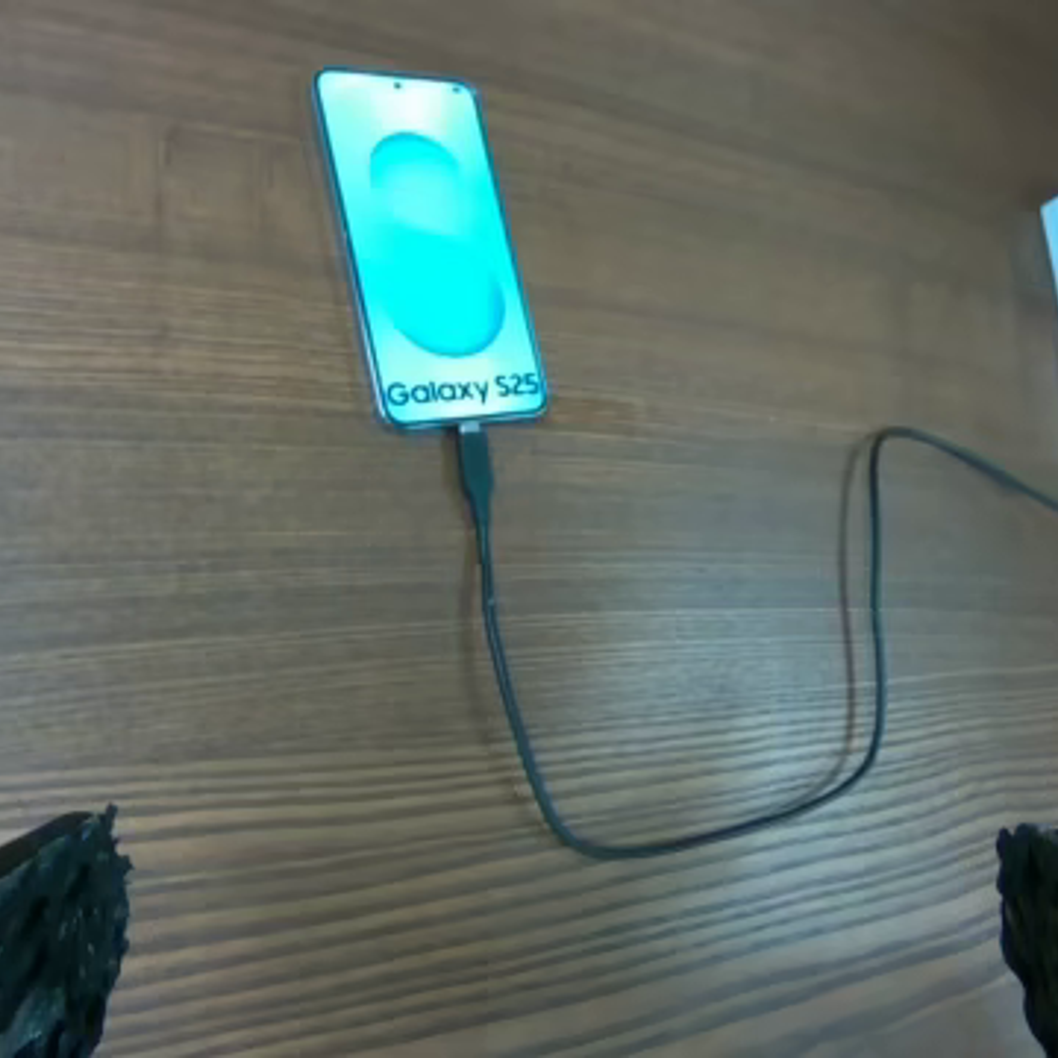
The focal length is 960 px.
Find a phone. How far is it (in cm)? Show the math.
Position in the image: (454, 362)
Opposite edges: (396, 76), (465, 418)
Span in the image = √((465 - 396)² + (418 - 76)²) = 349 px
Real span ≈ 14.3 cm
Depth = focal length × real span / span in the image = 960 × 14.3 / 349 = 39.3 cm
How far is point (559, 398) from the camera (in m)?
0.394
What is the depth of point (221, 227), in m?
0.337
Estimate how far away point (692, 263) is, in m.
0.447
